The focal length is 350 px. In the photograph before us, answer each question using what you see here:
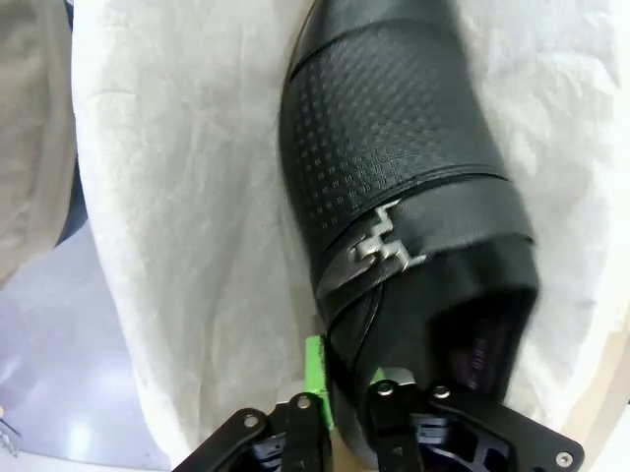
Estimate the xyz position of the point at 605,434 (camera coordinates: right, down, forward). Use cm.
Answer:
(39.6, 24.9, 33.5)

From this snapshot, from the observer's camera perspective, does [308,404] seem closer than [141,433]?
Yes

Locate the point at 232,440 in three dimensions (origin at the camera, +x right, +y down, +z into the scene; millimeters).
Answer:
(-25, 51, 87)

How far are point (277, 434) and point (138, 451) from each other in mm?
1834

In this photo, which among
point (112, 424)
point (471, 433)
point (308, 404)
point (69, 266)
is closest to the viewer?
point (471, 433)

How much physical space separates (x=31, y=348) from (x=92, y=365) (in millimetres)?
332

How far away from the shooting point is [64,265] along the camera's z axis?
3.532 ft

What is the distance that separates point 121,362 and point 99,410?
362 mm

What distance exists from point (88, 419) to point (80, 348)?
44.1 centimetres

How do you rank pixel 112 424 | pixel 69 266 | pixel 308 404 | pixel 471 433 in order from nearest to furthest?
pixel 471 433 → pixel 308 404 → pixel 69 266 → pixel 112 424

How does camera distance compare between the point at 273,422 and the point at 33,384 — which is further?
the point at 33,384

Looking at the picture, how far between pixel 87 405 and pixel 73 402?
81 mm

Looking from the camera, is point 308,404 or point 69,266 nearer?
point 308,404

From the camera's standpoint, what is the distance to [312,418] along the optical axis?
9.3 centimetres

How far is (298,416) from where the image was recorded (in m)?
0.094

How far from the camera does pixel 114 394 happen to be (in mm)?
1279

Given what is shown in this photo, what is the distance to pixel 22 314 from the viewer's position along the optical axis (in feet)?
3.630

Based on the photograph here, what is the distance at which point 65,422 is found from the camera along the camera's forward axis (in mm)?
1313

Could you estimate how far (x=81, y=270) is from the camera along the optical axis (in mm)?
1091

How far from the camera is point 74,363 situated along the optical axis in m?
1.209

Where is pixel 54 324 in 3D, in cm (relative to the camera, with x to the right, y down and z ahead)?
(-108.6, 28.1, 114.2)

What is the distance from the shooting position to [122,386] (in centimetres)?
126.9

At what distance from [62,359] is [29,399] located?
1.515ft
